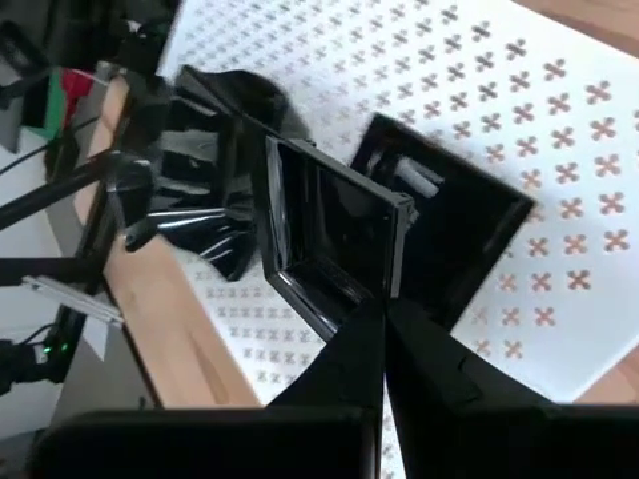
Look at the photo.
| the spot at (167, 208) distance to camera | 24 centimeters |
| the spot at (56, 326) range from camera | 82 centimeters |
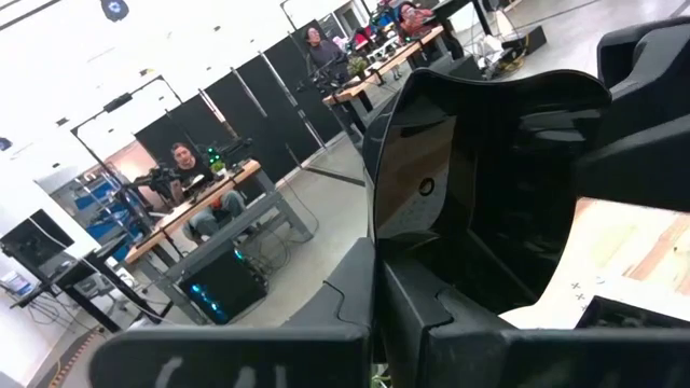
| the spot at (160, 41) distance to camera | 403 centimeters |
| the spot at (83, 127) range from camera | 317 centimeters |
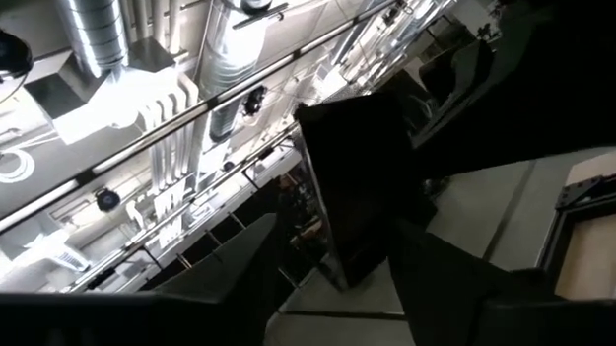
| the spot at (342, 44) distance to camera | 475 centimeters |
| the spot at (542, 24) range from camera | 11 centimeters |
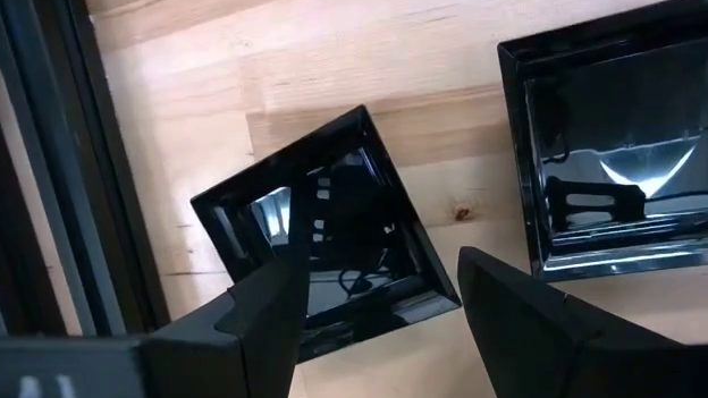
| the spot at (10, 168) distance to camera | 14 centimeters |
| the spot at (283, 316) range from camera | 8 centimeters |
